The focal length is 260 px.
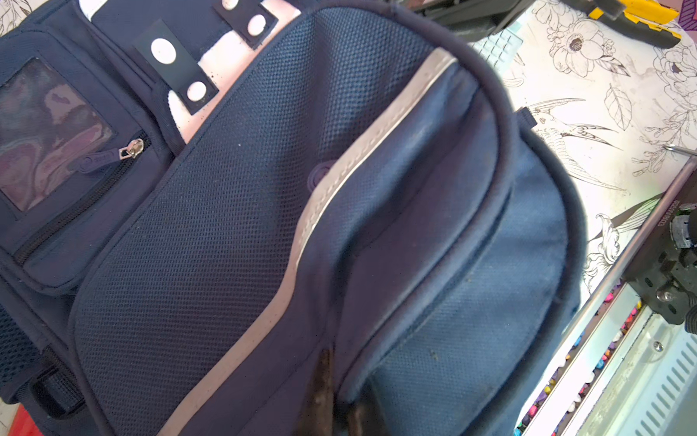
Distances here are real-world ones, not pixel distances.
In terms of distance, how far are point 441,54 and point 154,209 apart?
0.514 ft

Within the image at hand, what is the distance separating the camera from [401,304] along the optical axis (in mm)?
71

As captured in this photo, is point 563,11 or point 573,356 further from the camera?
point 563,11

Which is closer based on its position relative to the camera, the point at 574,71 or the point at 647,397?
the point at 647,397

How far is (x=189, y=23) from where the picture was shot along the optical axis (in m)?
0.180

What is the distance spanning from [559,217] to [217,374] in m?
0.149

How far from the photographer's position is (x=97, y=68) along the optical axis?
0.186 metres

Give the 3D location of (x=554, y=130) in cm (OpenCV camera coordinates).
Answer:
(24.7, -9.8, 32.1)

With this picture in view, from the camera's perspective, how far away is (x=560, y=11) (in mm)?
355

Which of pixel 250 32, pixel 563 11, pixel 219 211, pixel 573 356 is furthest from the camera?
pixel 563 11

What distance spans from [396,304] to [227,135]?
4.47 inches

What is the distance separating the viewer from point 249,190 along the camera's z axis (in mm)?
125

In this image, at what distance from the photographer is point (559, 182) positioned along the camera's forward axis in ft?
0.258

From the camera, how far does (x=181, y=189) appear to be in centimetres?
13.9

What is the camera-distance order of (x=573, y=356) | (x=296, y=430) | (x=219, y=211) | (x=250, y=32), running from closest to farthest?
(x=296, y=430)
(x=219, y=211)
(x=250, y=32)
(x=573, y=356)

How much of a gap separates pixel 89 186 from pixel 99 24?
0.111 m

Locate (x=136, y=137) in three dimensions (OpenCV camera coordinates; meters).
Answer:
(-0.154, -0.054, 0.184)

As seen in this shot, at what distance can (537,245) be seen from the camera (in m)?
0.077

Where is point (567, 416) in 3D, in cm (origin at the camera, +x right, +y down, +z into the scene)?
(21.7, 18.3, 26.7)

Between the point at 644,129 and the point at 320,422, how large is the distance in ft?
1.635

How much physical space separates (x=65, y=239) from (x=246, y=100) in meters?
0.166

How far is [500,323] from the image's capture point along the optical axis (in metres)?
0.080
